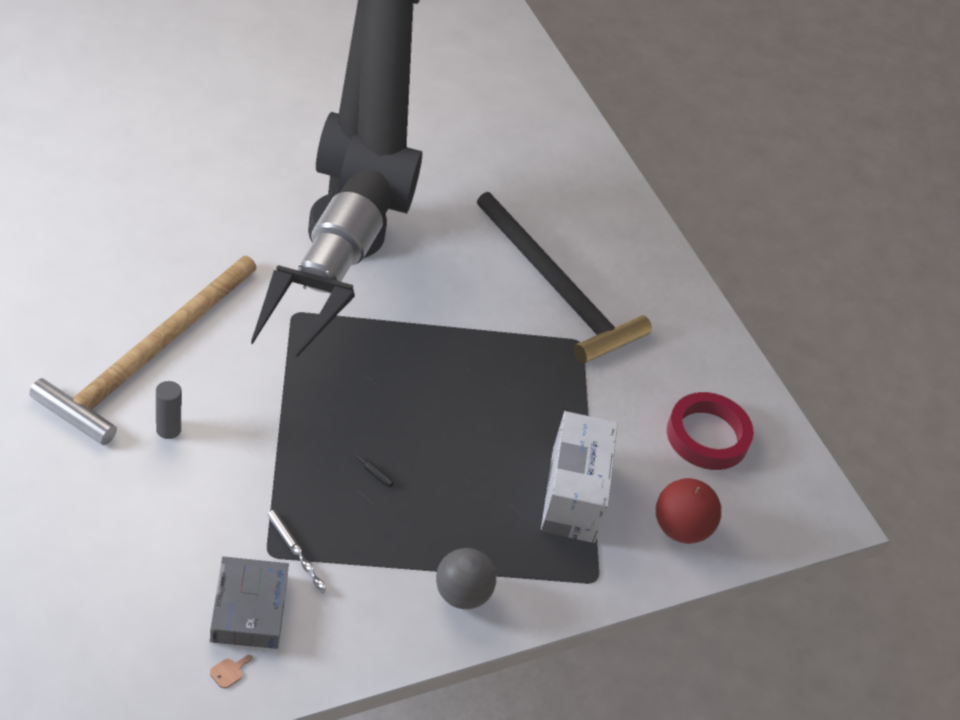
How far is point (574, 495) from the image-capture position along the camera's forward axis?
1.712 m

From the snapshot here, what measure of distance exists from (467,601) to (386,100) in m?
0.602

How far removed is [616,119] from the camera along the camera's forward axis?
3.709 m

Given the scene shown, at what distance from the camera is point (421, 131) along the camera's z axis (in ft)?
7.221

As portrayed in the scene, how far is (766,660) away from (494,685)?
508 millimetres

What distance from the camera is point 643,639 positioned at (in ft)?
8.990

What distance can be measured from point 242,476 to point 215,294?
26.9cm

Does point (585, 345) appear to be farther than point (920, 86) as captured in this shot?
No

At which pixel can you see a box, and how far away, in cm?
(580, 477), 173.0 cm

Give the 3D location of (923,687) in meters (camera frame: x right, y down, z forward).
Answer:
(0.807, 0.596, 2.764)

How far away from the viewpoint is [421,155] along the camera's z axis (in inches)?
73.12

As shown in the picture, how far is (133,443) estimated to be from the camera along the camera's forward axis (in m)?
1.760

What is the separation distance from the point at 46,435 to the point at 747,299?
1.961m

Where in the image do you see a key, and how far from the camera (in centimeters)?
[228, 671], 158.3 centimeters

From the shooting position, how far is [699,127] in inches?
147.15

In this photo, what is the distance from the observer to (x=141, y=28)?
2258 mm

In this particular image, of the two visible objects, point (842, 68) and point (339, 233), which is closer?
point (339, 233)

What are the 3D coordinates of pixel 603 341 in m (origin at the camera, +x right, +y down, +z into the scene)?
(0.158, -0.024, 1.943)

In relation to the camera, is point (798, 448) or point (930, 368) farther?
point (930, 368)
